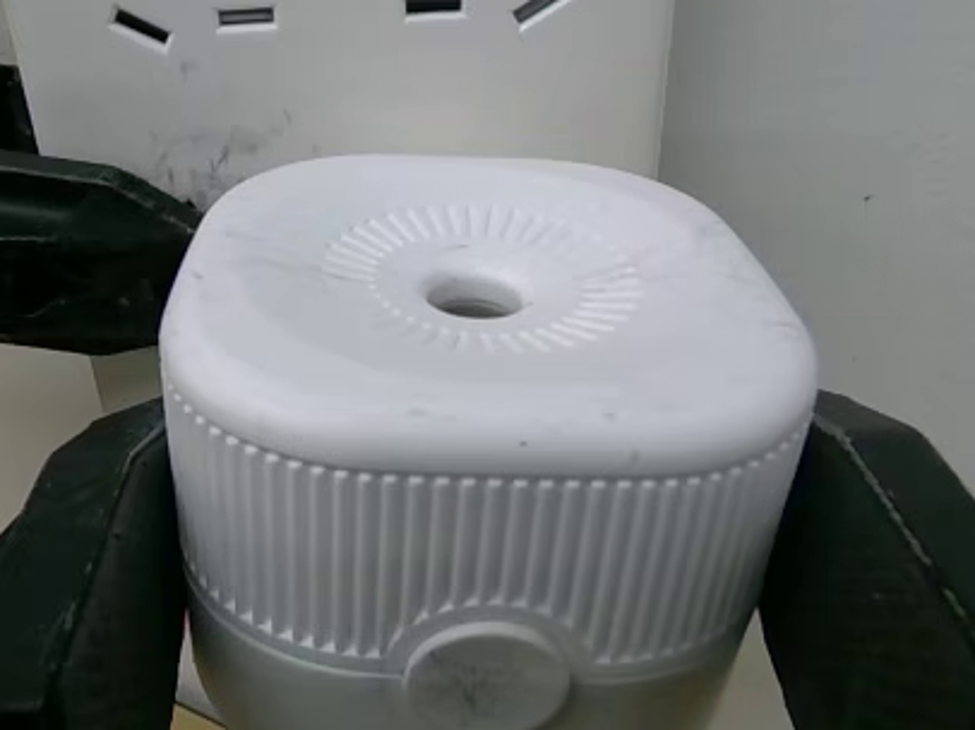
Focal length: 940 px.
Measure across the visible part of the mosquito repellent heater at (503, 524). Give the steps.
True span ≈ 4.9 cm
Edge pixels: (181, 524), (776, 524)
Apparent span = 776 - 181 = 595 px
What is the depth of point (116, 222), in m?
0.11
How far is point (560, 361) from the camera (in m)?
0.07
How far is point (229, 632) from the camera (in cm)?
7.9
